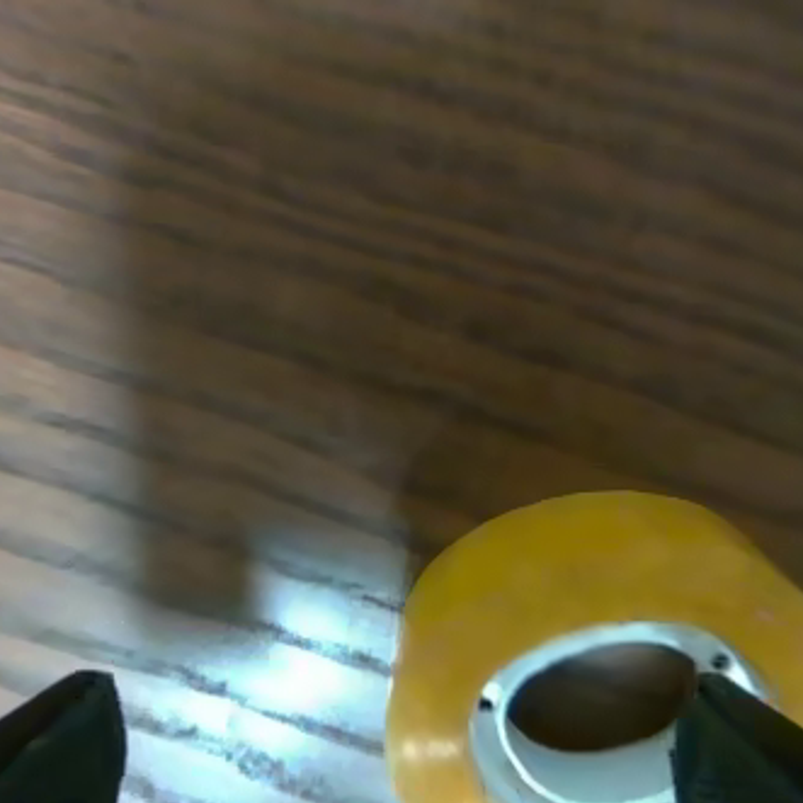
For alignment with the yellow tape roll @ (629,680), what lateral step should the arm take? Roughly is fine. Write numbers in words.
four centimetres right
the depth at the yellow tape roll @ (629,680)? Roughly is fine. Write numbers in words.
eleven centimetres
